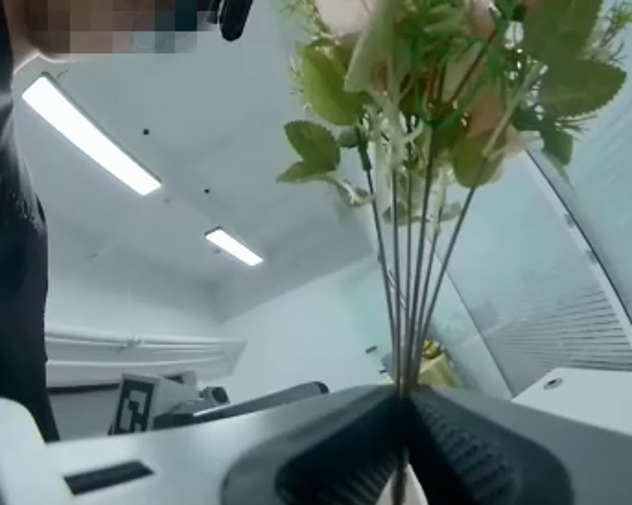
depth gap the spot at (290, 255) vs the spot at (210, 251): 0.6 metres.
depth gap the spot at (163, 199) vs the spot at (581, 352): 2.4 metres.
depth gap the spot at (354, 258) vs the spot at (605, 293): 4.1 metres.
depth reading for the spot at (590, 406): 0.4 metres.
point-to-point distance the spot at (605, 293)–the spot at (210, 251): 4.3 metres.
the spot at (590, 406) distance from the spot at (163, 199): 3.6 metres.
